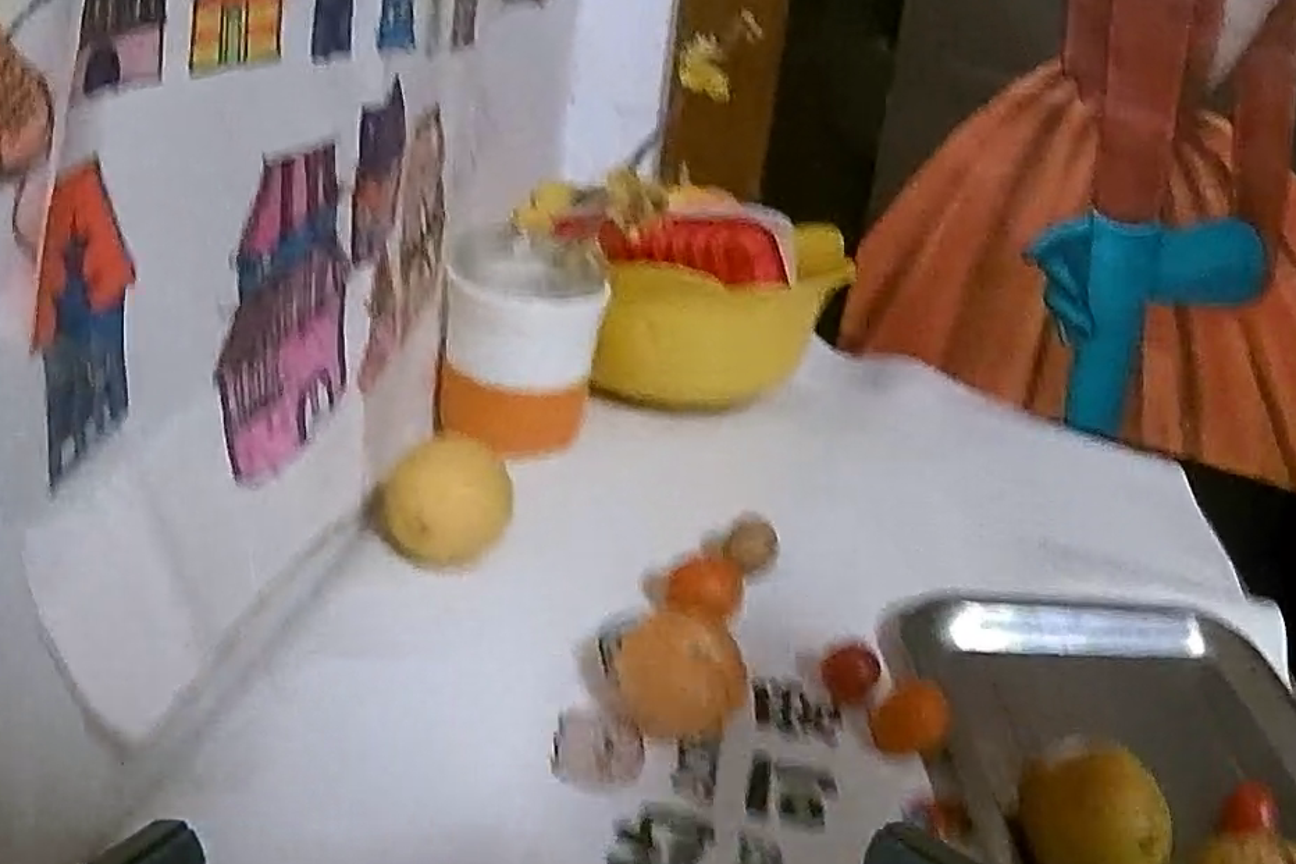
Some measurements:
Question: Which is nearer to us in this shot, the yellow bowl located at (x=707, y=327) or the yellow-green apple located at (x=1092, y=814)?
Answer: yellow-green apple

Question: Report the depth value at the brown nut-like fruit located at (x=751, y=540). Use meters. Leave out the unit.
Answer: 0.471

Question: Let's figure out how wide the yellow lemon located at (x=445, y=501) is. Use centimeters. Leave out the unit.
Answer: 5.7

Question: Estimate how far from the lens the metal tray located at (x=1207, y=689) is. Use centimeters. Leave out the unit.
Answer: 42.8

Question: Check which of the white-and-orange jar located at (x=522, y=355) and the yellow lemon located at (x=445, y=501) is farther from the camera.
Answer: white-and-orange jar

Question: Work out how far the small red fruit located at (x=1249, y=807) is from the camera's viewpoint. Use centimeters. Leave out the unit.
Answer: 33.7

